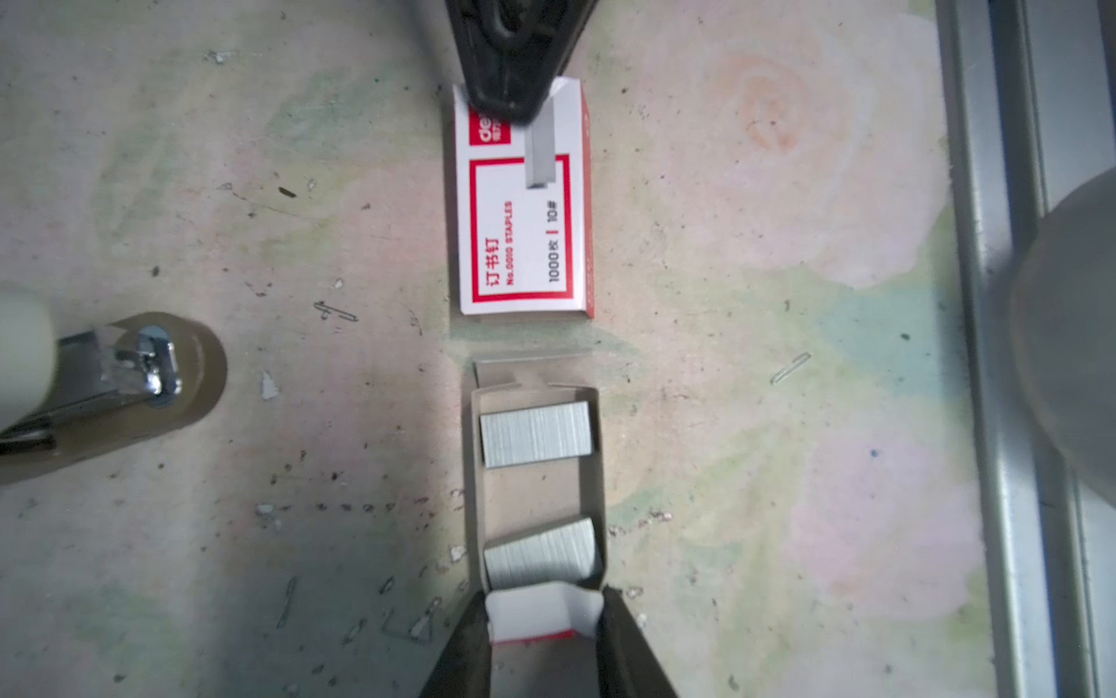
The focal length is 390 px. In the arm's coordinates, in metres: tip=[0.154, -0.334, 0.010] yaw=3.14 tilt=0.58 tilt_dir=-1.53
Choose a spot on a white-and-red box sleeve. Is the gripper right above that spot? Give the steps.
White-and-red box sleeve: at (521, 242)
Going straight down, the gripper lands at: (540, 607)
Gap right in the picture ≈ -0.004 m
Gap up in the picture ≈ 0.080 m
Picture right, in the arm's axes = (cos(yaw), sin(yaw)) = (cos(3.14), sin(3.14)) = (-1.000, 0.002)
Picture up, in the arm's axes = (-sin(yaw), cos(yaw)) = (-0.002, -1.000)
Move = gap right · picture right + gap up · picture up = -0.004 · (-1.000, 0.002) + 0.080 · (-0.002, -1.000) = (0.004, -0.080) m
New position = tip + move = (0.154, -0.334) + (0.004, -0.080) = (0.158, -0.414) m
Length of the move = √(0.004² + (-0.080)²) = 0.080 m
Lined up (within 0.02 m)? 0.080 ≥ 0.02, so no
